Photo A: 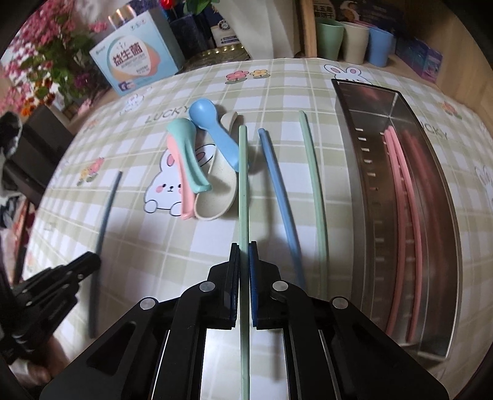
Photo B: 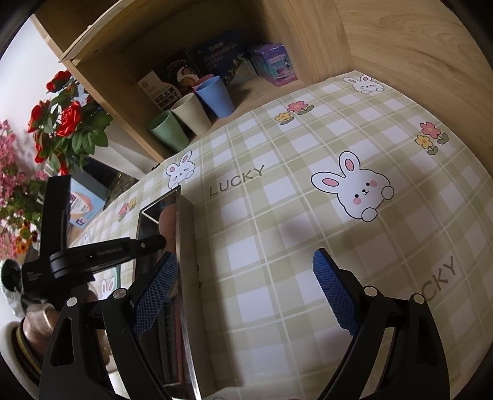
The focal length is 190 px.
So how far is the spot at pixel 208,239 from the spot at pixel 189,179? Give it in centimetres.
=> About 14 cm.
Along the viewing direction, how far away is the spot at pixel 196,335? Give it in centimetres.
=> About 16 cm.
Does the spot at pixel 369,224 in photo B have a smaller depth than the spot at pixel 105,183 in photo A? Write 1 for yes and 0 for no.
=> 1
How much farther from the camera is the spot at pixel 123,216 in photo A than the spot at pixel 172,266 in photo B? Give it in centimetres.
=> 9 cm.
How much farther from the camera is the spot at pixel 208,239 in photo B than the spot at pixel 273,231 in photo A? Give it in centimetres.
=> 10 cm.
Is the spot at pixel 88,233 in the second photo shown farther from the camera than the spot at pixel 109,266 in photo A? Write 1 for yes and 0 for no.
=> 1
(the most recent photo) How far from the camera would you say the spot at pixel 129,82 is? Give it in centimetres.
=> About 38 cm.
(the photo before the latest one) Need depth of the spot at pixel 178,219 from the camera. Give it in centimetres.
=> About 17 cm.
